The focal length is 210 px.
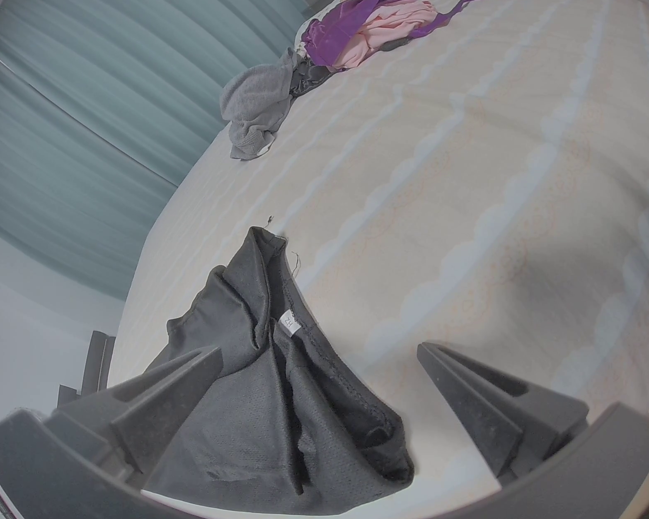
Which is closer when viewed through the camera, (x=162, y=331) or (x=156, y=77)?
(x=162, y=331)

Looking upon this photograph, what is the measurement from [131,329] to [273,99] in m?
0.759

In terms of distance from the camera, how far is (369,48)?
26.7 centimetres

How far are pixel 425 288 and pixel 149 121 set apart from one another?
5.748 feet

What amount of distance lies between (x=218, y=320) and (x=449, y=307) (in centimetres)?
20.1

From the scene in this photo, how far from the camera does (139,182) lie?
1216mm

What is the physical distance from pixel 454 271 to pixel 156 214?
6.562ft

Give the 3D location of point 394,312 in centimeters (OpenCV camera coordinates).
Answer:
(3.9, 2.9, 11.6)

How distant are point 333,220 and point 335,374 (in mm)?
113

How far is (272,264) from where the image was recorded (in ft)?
0.619

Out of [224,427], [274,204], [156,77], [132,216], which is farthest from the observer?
[132,216]

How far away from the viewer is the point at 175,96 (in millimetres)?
961

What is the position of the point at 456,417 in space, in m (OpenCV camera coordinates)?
(0.060, 0.072, 0.077)

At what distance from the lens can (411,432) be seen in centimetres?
8.4

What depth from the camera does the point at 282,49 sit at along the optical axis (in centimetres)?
100.4

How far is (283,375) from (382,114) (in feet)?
0.813

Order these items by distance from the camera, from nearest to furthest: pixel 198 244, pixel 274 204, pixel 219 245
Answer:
pixel 274 204 → pixel 219 245 → pixel 198 244

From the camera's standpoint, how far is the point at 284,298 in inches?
6.67

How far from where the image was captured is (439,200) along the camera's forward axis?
0.403 feet

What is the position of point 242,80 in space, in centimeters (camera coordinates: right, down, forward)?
(-16.8, -36.9, 33.8)

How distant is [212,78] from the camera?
98.4cm

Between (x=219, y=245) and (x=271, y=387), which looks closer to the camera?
(x=271, y=387)

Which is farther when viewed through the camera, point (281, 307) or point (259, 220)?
point (259, 220)
